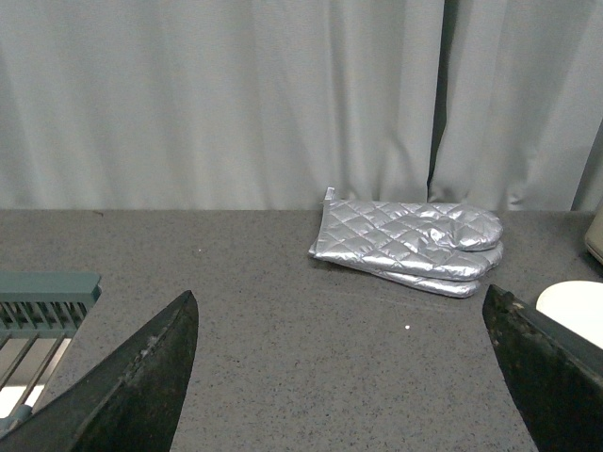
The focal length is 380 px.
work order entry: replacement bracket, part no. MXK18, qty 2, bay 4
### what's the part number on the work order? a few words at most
MXK18

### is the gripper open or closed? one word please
open

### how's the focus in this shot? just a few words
mostly sharp and clear

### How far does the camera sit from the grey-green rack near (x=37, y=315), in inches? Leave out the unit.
18.5

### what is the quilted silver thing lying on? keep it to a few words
the dark grey speckled surface

